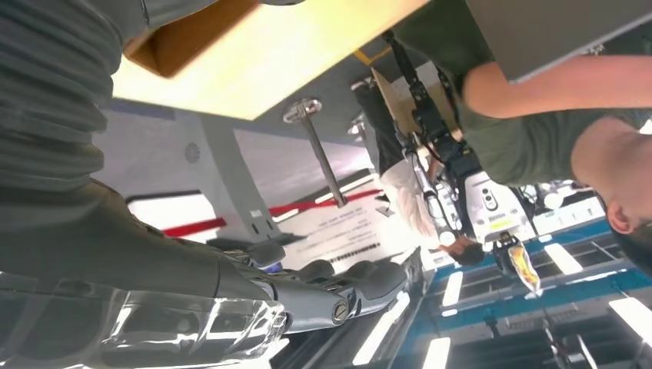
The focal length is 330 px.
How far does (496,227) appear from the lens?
163.5 centimetres

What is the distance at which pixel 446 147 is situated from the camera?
6.145 feet
